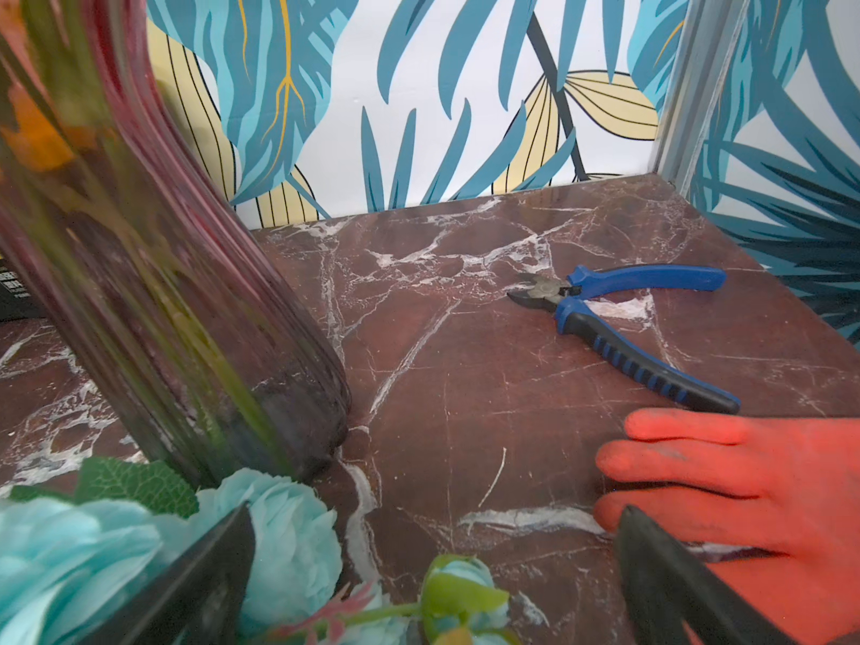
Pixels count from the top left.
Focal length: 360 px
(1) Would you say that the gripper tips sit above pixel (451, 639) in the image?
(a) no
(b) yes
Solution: b
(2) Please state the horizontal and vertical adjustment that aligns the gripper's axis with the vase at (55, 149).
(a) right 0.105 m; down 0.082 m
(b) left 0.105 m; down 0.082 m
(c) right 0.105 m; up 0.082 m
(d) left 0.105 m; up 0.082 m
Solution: d
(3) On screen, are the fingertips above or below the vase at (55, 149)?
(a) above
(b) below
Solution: b
